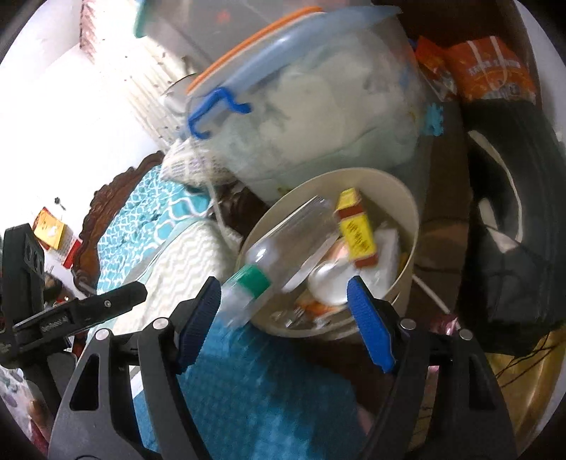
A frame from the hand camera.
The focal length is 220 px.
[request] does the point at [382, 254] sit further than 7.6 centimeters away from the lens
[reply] yes
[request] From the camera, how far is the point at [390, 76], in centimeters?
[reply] 20.2 centimeters
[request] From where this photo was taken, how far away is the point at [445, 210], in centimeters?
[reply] 35.9 centimeters
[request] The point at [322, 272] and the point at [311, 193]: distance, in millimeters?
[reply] 133 millimeters
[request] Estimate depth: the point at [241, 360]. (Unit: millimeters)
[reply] 158 millimeters
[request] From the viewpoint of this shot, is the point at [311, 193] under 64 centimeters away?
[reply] yes
